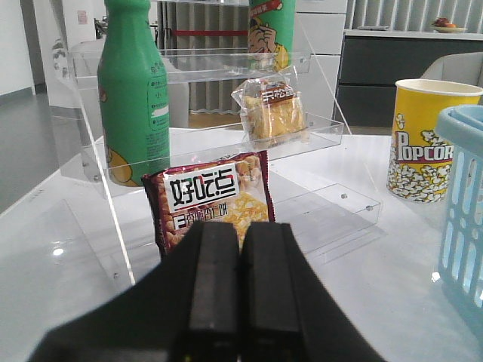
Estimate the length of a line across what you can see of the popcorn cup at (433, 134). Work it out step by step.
Real size ≈ 19.5 cm
Edge pixels: (425, 202), (440, 81)
Size in the image = sqrt((440 - 425)^2 + (202 - 81)^2) = 122 px
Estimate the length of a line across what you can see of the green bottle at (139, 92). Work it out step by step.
Real size ≈ 6.4 cm
Edge pixels: (99, 94), (167, 91)
Size in the image = sqrt((167 - 99)^2 + (94 - 91)^2) = 68 px
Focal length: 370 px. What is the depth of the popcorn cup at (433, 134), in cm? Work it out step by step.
Distance from the camera = focal length * real size / size in the image = 370 * 19.5 / 122 = 59.1 cm
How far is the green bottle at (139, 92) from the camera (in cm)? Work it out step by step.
Distance from the camera = focal length * real size / size in the image = 370 * 6.4 / 68 = 34.8 cm
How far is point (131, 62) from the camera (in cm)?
33.9
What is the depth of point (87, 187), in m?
0.609
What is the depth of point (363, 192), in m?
0.622
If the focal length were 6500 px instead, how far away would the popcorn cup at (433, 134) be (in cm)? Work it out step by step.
Distance from the camera = focal length * real size / size in the image = 6500 * 19.5 / 122 = 1038.9 cm
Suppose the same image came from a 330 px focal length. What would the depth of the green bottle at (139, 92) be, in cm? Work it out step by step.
Distance from the camera = focal length * real size / size in the image = 330 * 6.4 / 68 = 31.1 cm
